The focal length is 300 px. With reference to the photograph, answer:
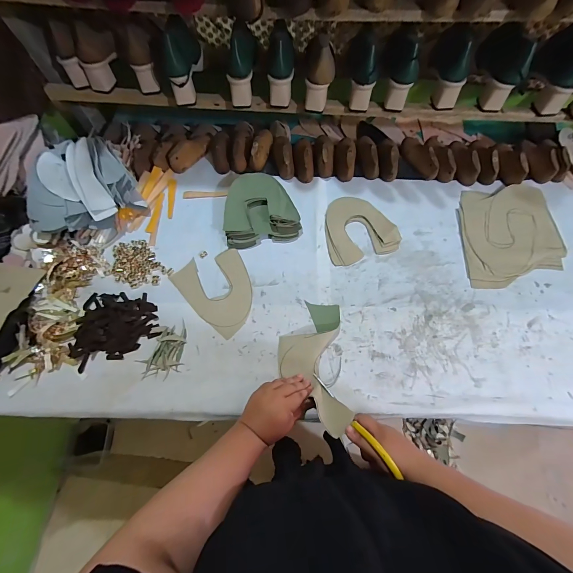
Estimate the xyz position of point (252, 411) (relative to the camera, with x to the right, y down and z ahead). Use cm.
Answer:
(-5.7, 21.1, 50.2)

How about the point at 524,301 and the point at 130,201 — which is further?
the point at 130,201

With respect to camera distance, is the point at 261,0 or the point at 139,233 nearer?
the point at 261,0

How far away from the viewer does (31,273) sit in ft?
2.17

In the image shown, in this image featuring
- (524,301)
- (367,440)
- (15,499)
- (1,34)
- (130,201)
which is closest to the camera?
(367,440)

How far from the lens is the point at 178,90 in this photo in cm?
67.7

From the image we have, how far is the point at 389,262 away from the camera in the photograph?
0.67 m

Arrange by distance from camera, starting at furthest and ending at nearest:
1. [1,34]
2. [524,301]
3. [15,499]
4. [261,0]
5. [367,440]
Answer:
1. [15,499]
2. [1,34]
3. [524,301]
4. [261,0]
5. [367,440]

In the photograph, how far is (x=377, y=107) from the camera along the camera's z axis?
72.9 cm

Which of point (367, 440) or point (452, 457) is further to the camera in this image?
point (452, 457)

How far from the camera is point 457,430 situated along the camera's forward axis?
1.23m

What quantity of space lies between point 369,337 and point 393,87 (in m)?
0.57

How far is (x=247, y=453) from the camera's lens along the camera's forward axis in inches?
17.86

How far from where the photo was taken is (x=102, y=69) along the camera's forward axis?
710 mm

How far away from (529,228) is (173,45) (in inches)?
34.82

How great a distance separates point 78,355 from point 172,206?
394mm

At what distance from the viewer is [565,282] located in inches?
25.03

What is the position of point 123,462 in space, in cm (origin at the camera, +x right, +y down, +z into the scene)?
(-66.0, 71.5, 120.0)

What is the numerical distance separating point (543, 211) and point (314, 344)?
648 mm

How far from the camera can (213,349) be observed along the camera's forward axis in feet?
1.95

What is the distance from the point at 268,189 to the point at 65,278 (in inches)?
19.69

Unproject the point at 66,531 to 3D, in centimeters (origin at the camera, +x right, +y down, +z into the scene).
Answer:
(-84.3, 93.8, 113.5)

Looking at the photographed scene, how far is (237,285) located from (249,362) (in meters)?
0.17
